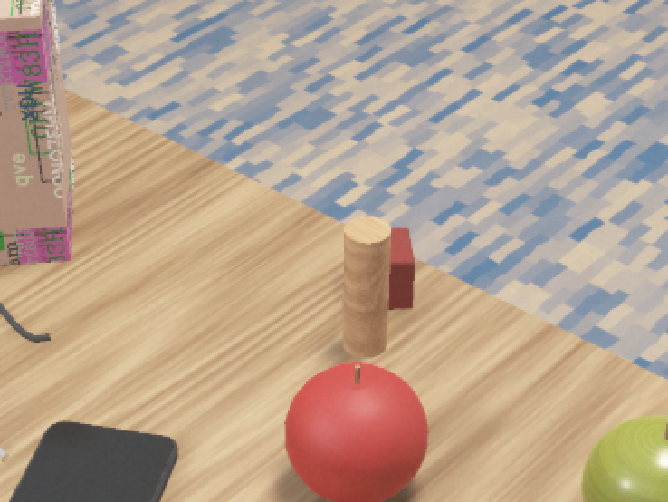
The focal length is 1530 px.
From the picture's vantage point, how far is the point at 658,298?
2.022 m

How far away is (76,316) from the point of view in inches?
33.91

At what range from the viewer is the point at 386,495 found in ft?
2.366

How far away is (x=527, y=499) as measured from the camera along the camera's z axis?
74.7cm

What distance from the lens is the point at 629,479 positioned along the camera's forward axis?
2.237 feet

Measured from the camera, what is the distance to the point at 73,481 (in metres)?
0.742

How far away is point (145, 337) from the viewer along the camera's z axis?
84.6 centimetres
